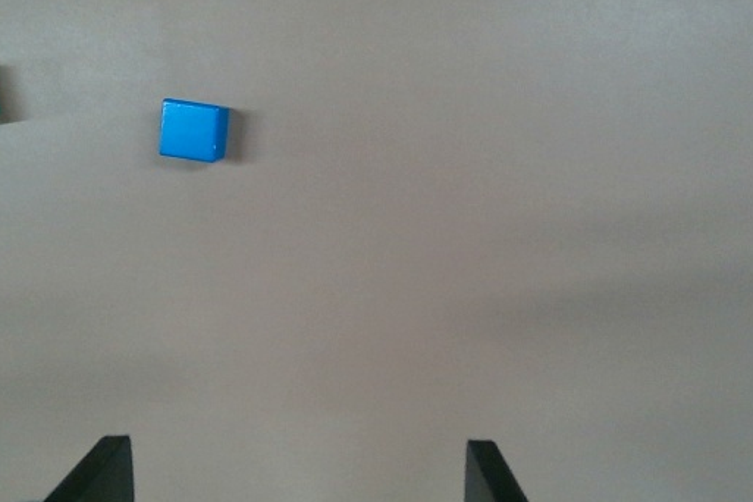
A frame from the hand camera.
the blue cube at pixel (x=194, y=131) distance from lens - 50 centimeters
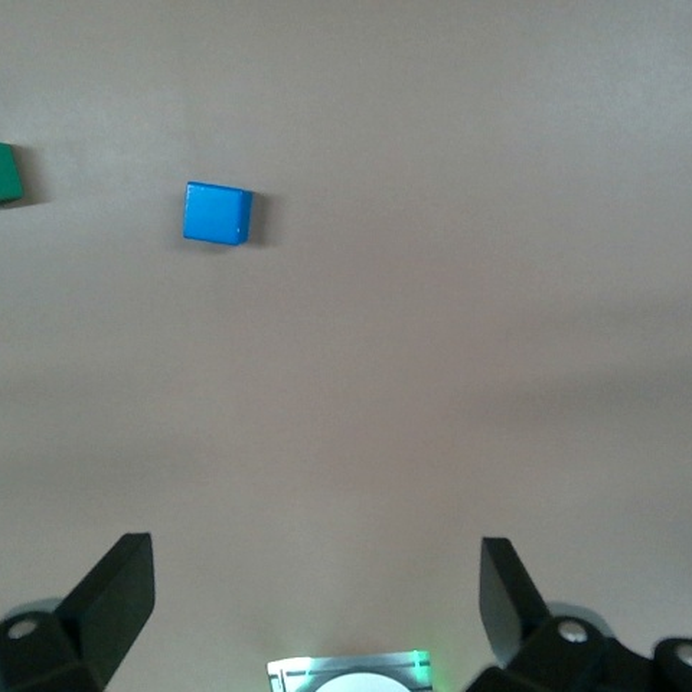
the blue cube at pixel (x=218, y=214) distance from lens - 49 centimeters
